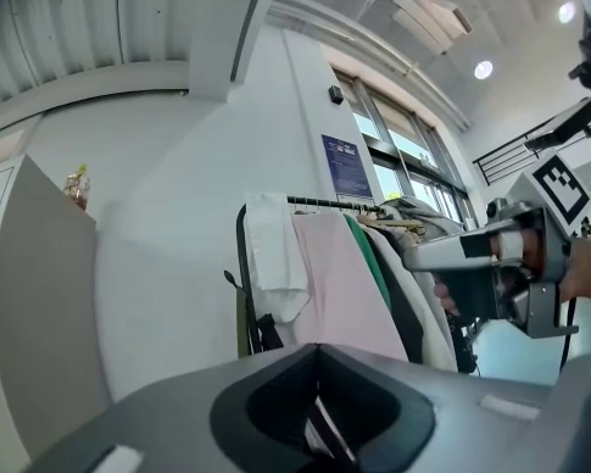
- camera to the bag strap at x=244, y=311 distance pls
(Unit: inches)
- About 17.0in.
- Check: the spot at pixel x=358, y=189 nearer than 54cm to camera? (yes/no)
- no
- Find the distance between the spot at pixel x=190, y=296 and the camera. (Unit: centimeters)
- About 59.5cm from the camera.
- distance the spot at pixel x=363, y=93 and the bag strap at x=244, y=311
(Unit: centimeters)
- That's roughly 344.9cm.
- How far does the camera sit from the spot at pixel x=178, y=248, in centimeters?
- 64.1cm.
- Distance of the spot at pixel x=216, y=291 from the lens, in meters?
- It's about 0.632m away.
